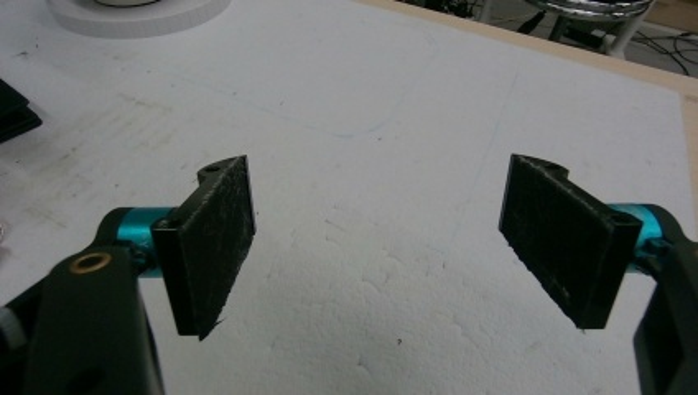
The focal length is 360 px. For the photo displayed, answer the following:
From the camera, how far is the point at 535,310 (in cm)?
16.6

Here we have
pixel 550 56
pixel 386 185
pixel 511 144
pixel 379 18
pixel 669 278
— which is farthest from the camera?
pixel 379 18

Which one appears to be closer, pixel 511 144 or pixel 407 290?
pixel 407 290

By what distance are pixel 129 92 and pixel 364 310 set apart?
0.236m

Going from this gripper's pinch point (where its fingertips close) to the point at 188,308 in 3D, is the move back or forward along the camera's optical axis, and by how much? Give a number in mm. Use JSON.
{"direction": "back", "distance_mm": 38}

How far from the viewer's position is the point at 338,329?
15.8 cm

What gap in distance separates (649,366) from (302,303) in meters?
0.126

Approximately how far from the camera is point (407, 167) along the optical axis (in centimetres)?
22.4

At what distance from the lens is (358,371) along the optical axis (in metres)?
0.147

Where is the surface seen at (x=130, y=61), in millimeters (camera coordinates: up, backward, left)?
(111, -291, 179)

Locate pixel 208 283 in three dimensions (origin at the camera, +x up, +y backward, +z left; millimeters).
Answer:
(-20, -81, 32)

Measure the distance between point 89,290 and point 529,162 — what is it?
0.346 ft

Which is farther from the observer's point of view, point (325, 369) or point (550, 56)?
point (550, 56)

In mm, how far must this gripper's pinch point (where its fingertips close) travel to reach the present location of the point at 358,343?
70

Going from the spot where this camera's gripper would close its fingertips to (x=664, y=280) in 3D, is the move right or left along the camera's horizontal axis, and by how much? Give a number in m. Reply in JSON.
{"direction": "right", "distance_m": 0.052}

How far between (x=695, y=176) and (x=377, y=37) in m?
0.260

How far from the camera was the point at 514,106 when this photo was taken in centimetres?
27.0

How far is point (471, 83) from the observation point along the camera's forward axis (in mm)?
289

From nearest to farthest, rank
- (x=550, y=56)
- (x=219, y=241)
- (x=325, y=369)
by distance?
(x=219, y=241) < (x=325, y=369) < (x=550, y=56)

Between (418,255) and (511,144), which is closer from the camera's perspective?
(418,255)

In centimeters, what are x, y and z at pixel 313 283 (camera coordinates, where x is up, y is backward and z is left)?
(-4.2, -17.1, 1.7)

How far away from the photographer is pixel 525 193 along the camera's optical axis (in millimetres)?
100

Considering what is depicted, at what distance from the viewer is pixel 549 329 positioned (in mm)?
160

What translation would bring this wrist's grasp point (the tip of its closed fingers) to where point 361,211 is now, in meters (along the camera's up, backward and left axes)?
(-0.002, -0.088, 0.002)

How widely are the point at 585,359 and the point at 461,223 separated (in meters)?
0.082

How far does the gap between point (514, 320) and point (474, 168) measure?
0.097 metres

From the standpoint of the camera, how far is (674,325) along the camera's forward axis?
6.2 centimetres
